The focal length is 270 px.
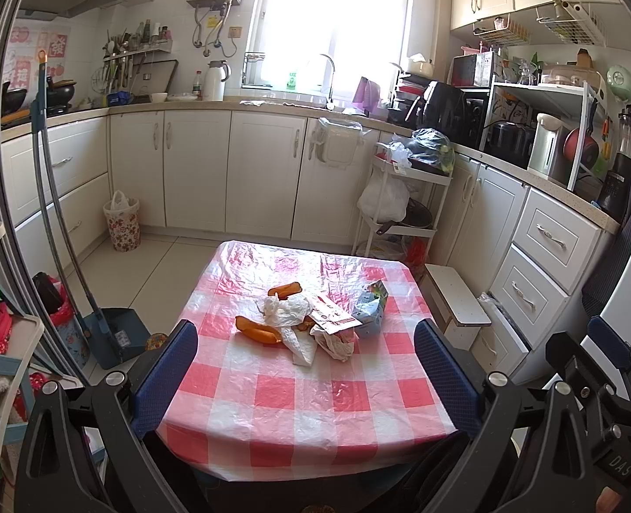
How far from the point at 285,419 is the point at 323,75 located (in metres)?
1.91

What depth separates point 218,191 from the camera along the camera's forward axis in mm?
1339

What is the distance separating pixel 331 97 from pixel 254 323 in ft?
5.01

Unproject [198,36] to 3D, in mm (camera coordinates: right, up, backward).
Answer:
(-778, 1490, -1239)

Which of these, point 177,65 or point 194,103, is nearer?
point 194,103

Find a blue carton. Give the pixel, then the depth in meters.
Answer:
(370, 308), 0.474 meters

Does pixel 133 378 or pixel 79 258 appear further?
pixel 79 258

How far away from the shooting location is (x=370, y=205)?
1.21 metres

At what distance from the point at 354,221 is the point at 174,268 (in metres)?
0.97

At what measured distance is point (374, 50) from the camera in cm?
147.1

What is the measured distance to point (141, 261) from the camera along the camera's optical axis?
1.21 meters

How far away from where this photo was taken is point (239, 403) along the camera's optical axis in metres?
0.32

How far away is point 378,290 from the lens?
52.7cm

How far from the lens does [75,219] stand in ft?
3.07

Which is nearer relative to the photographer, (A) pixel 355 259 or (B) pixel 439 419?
(B) pixel 439 419

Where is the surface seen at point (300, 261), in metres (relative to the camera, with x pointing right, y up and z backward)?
(-0.036, -0.013, -0.660)

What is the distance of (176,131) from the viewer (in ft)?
3.74

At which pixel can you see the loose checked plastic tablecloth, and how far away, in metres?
(306,404), 0.337 metres

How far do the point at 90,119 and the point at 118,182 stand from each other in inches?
17.24

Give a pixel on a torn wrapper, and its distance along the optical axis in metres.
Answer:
(333,317), 0.452 metres
